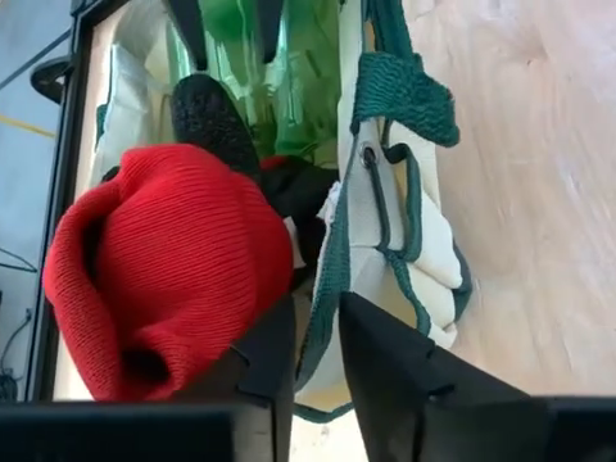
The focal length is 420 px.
Q: How much left-right adjustment before the fingers are lined up with the bag at (392,261)? Use m. No need to be exact. Positive means right.
A: 0.03
